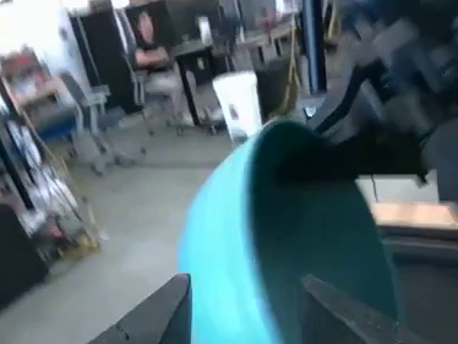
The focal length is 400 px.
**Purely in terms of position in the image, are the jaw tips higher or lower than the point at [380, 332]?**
Higher.

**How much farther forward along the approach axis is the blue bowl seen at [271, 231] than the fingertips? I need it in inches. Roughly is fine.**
5 in.

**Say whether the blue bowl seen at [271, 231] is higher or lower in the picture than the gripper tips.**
Higher.

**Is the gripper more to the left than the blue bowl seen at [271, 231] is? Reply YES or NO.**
YES.

